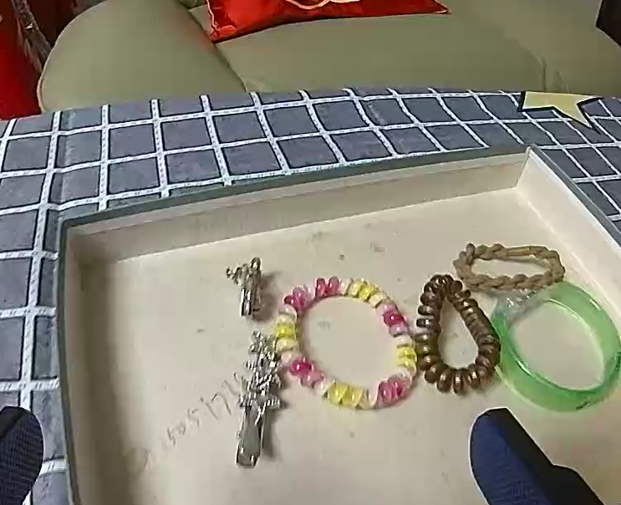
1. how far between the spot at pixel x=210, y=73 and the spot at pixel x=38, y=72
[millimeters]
Just about 307 mm.
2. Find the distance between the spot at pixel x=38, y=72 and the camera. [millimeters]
Estimated at 674 mm.
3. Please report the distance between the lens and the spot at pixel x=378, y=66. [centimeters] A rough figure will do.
I'd say 68 cm.
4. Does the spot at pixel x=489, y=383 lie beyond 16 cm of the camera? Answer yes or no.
Yes
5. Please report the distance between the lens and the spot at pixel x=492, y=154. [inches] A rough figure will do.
Looks like 12 in.
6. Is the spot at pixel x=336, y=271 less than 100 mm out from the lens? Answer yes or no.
No
